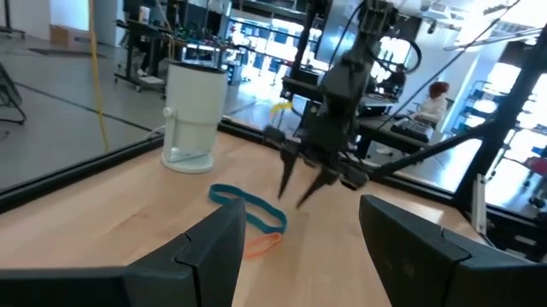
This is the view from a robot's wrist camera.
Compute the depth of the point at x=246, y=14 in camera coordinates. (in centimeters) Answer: 447.3 cm
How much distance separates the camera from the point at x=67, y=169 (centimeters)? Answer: 41.1 cm
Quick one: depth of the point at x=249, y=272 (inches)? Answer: 13.4 in
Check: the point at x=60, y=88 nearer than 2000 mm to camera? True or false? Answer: false
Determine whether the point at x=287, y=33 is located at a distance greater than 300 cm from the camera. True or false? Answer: true
